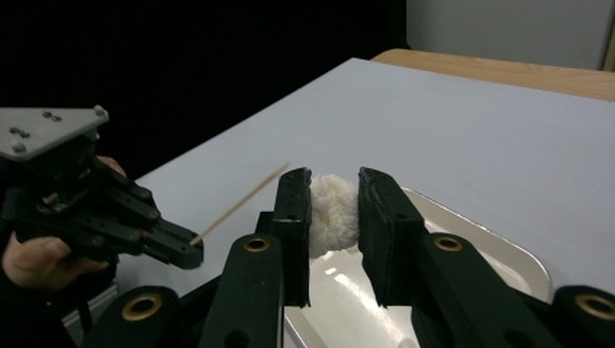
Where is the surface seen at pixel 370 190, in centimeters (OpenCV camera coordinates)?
(1.8, 0.5, 8.7)

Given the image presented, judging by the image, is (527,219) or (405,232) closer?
(405,232)

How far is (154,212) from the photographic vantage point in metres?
0.250

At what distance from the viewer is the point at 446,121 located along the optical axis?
1.232 feet

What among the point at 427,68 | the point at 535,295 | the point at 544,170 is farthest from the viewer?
the point at 427,68

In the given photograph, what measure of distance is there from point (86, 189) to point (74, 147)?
0.031 meters

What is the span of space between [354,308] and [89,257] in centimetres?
19.2

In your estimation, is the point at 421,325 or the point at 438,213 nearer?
the point at 421,325

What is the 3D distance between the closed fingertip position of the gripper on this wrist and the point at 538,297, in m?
0.168

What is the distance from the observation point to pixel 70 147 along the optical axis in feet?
0.730

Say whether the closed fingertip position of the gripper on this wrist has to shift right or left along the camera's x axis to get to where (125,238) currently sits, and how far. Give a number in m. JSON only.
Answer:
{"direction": "left", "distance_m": 0.139}

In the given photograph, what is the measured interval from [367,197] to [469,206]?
222 mm

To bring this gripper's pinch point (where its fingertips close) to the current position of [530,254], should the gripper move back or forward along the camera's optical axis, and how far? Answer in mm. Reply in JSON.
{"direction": "forward", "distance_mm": 91}

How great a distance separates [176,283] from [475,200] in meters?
0.288

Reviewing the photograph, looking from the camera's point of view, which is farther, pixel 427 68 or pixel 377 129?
pixel 427 68

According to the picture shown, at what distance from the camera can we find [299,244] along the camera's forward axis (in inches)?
2.87

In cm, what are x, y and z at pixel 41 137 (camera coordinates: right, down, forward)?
(-17.5, -2.4, 20.6)

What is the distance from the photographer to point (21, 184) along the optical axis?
8.55 inches

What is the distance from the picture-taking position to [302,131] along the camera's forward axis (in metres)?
0.467

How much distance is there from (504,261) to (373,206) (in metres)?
0.193

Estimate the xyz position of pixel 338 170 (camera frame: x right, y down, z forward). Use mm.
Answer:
(37, -4, 367)

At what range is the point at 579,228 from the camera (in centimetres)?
22.6

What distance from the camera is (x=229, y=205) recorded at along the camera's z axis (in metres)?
0.380

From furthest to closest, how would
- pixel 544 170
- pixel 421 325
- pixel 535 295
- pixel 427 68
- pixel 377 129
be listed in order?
pixel 427 68
pixel 377 129
pixel 544 170
pixel 535 295
pixel 421 325

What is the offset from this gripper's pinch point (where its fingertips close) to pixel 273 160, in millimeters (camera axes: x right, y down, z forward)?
(-54, -25, 317)

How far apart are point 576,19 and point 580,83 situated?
620 millimetres

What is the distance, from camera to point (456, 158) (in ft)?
1.054
